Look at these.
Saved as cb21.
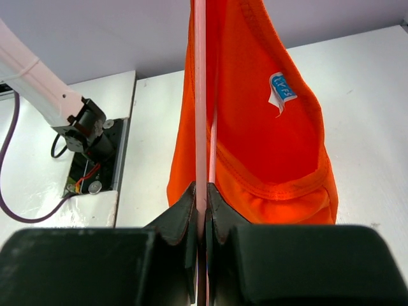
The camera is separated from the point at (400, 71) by 544 millimeters.
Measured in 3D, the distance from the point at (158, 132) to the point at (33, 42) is 421 millimeters.
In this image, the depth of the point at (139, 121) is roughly 620 millimeters.
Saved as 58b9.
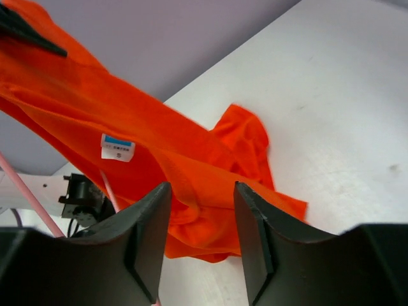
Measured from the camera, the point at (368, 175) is 386 millimeters away.
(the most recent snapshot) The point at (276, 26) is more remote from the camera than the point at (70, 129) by 472 millimeters.
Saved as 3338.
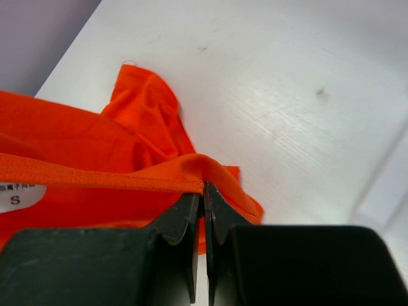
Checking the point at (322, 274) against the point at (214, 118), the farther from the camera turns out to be the point at (214, 118).
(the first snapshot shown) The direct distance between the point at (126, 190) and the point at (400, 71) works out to 645 millimeters.
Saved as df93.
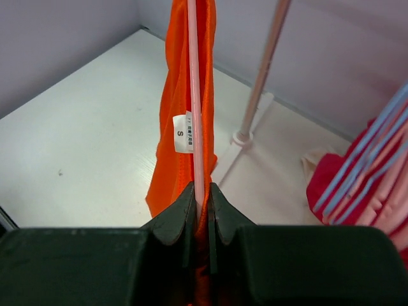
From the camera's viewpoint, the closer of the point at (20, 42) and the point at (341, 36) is the point at (341, 36).
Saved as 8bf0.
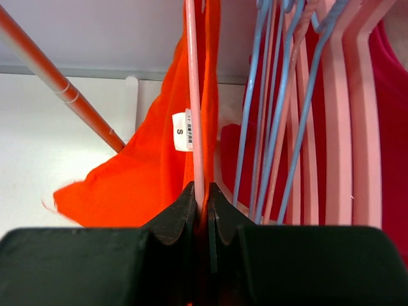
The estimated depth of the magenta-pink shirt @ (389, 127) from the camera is 219 millimeters.
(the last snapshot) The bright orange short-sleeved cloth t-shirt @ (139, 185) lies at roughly 489 millimeters from the camera.
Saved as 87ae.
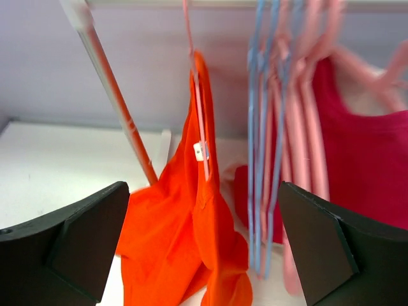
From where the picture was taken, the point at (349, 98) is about 318 millimeters away.
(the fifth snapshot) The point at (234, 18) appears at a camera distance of 438 millimeters.
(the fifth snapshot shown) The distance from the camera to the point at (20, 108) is 584 millimeters.
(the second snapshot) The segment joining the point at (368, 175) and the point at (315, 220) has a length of 109 millimeters.
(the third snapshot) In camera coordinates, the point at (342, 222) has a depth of 284 millimeters.
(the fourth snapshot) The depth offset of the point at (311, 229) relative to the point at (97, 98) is -728 millimeters.
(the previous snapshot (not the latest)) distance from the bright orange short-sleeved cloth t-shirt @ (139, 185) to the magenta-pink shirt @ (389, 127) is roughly 403 millimeters
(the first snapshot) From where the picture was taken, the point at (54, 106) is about 417 millimeters away.
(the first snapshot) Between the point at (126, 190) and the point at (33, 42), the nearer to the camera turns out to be the point at (126, 190).
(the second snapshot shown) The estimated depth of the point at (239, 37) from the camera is 708 millimeters.
